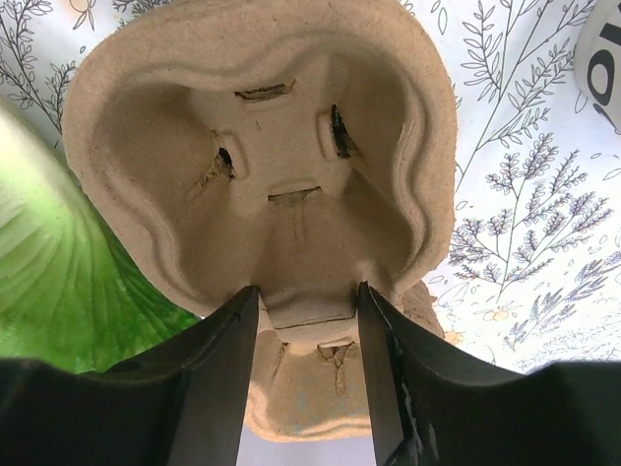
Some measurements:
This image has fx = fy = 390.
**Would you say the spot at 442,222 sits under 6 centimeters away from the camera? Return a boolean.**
False

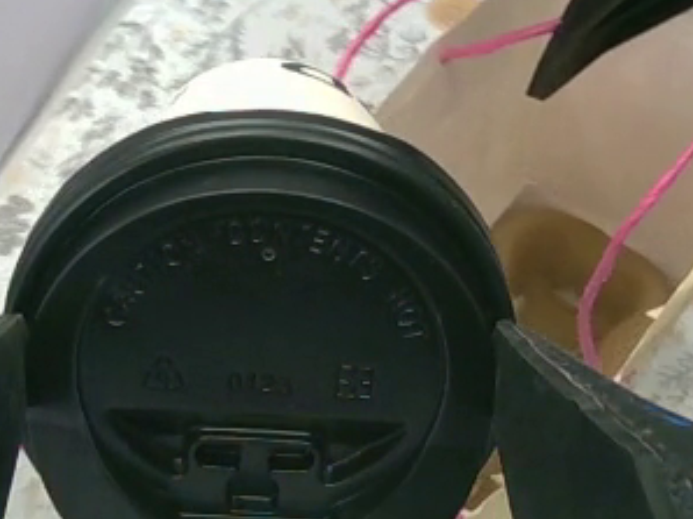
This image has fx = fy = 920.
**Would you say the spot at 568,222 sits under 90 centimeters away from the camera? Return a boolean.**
True

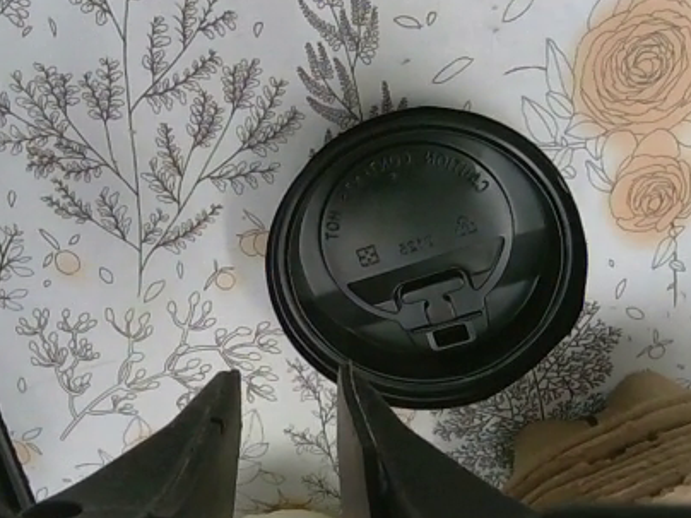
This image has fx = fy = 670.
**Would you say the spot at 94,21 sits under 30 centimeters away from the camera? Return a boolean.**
True

